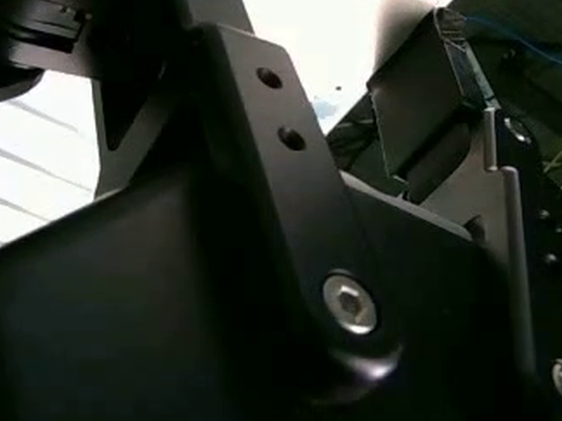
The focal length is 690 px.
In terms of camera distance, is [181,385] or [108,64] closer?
[181,385]

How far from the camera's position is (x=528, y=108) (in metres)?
1.346

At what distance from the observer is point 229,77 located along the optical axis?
0.087 metres

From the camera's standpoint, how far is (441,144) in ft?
0.468

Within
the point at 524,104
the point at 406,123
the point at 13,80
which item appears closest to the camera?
the point at 13,80

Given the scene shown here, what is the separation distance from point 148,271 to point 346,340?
0.021 meters

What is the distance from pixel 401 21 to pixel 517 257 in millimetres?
81

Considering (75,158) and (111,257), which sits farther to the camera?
(75,158)

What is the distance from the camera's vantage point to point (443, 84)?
145 millimetres

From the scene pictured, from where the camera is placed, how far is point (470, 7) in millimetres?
1191

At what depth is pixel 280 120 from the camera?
0.282 feet

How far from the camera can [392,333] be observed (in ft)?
0.236

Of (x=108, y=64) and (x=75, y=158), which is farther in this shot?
(x=75, y=158)

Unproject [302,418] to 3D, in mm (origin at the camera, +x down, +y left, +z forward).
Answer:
(20, -2, 69)

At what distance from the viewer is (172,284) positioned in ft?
0.236

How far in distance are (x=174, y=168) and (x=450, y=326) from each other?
0.039 meters

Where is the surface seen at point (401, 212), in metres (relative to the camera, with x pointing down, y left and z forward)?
(0.000, -0.017, 0.098)

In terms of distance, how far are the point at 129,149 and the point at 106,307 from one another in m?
0.044

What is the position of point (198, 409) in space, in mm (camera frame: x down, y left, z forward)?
(18, 7, 64)

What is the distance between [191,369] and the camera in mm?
67

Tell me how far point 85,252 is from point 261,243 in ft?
0.059

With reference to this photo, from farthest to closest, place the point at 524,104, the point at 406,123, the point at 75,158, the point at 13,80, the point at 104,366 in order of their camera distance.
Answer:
the point at 524,104 > the point at 75,158 > the point at 406,123 > the point at 13,80 > the point at 104,366

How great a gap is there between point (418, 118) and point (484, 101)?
1.5 cm
